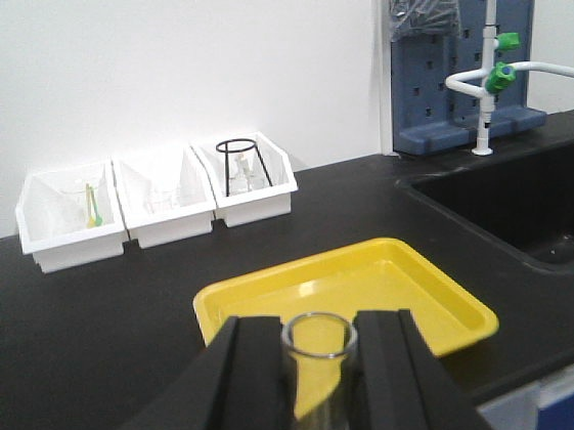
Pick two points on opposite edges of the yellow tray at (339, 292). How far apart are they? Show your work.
Real size ≈ 37.1 cm
Edges: (207, 286), (477, 299)
Size in pixels = √((477 − 207)² + (299 − 286)²) = 270 px
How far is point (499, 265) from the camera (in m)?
0.770
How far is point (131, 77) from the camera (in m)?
1.004
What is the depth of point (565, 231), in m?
1.322
